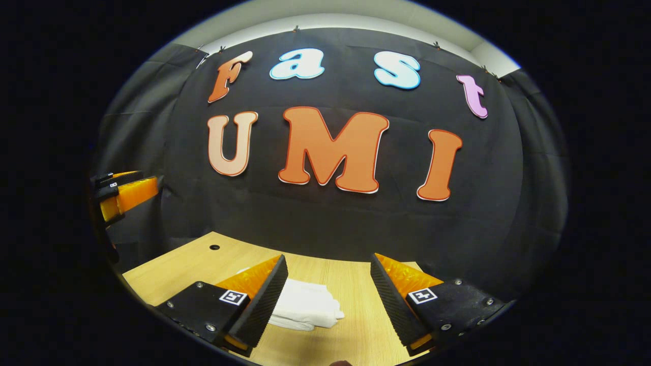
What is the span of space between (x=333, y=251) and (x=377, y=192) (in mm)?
357

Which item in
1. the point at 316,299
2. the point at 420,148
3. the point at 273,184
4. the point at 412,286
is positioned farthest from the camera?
the point at 273,184

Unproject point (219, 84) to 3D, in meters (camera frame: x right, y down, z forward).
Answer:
(-0.589, -0.639, 0.575)

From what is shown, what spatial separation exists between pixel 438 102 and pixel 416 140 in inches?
9.23

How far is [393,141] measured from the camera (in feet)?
1.740

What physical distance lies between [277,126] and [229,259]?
68.6 centimetres

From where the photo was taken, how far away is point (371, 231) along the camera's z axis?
0.624m

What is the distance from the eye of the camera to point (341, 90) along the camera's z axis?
1.705ft

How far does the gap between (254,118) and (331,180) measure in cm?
44.3

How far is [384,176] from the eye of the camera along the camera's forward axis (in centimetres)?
56.3

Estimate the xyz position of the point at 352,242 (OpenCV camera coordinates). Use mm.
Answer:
(109, 267, 652)

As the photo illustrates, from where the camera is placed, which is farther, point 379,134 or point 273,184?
point 273,184

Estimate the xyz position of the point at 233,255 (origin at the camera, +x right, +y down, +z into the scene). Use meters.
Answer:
(-0.432, 0.362, 0.602)

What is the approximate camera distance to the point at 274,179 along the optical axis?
634mm

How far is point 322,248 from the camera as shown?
68.4 centimetres

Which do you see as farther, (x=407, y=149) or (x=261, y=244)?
(x=261, y=244)

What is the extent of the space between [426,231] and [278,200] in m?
0.656

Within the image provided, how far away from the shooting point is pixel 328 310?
365mm

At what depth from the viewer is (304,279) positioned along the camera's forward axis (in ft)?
1.752

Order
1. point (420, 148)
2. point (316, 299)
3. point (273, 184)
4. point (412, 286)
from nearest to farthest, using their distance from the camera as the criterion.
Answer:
point (412, 286) → point (316, 299) → point (420, 148) → point (273, 184)

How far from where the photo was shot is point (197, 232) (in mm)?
734

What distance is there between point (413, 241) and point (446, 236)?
0.177 metres
